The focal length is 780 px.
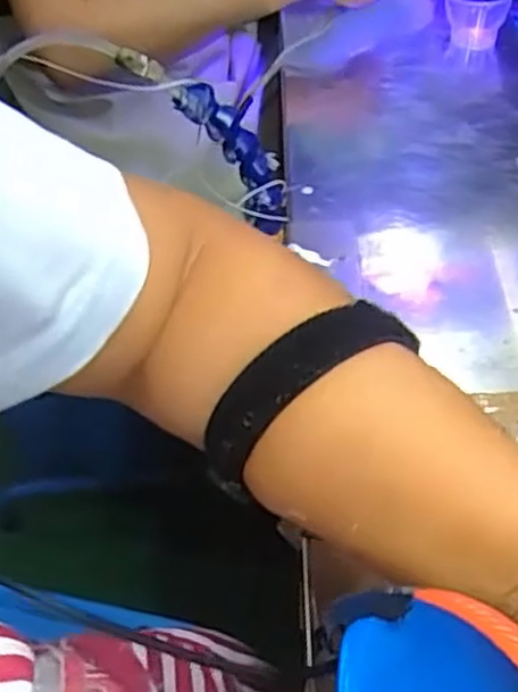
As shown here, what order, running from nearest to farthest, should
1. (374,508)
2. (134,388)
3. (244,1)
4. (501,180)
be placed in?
(374,508) → (134,388) → (501,180) → (244,1)

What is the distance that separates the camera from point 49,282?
231 mm

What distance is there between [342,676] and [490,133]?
0.50 m

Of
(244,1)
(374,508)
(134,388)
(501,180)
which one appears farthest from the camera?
(244,1)

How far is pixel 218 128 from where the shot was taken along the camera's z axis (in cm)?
48.4

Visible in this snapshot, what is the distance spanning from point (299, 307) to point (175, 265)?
0.05m

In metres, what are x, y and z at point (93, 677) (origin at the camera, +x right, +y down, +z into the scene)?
(-0.070, 0.143, 0.347)

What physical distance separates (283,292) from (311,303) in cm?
1.1

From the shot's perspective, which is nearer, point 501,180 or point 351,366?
point 351,366

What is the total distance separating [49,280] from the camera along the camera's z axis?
0.23 meters

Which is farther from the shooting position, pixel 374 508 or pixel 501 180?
pixel 501 180

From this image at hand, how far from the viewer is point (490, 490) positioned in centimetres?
23.5

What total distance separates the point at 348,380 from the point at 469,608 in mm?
82

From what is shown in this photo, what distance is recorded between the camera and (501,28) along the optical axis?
716 millimetres

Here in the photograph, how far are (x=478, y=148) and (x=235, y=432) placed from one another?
43.1 cm

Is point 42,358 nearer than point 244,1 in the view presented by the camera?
Yes

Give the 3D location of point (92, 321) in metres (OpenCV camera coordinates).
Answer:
(-0.052, -0.008, 0.251)

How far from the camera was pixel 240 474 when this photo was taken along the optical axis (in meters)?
0.28

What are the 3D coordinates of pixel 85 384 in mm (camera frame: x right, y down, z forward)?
(-66, 15, 309)

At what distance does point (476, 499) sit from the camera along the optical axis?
235 mm

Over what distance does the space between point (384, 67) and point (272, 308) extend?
51.1cm

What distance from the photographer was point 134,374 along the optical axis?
0.970ft

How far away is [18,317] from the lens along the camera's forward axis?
0.762ft
